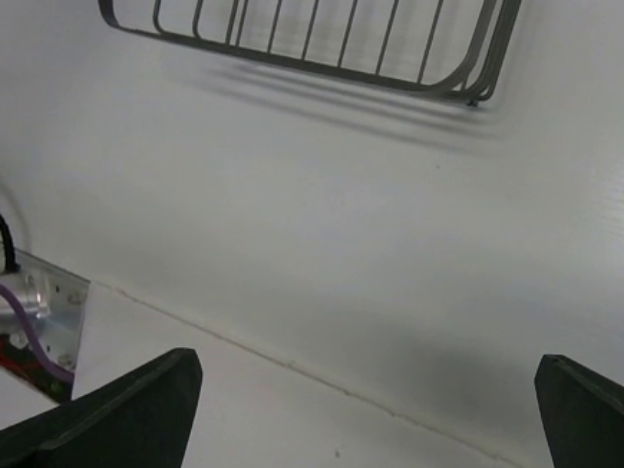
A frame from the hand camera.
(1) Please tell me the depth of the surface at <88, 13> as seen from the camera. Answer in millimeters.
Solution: Around 552 mm.
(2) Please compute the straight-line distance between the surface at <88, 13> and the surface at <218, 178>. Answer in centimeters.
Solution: It's about 22.4 cm.
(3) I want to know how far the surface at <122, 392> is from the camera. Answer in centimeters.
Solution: I'd estimate 11.0 cm.
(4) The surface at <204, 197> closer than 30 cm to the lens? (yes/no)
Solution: no
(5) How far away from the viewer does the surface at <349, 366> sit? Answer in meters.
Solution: The surface at <349, 366> sits about 0.384 m away.
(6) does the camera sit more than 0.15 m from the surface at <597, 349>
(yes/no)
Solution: yes
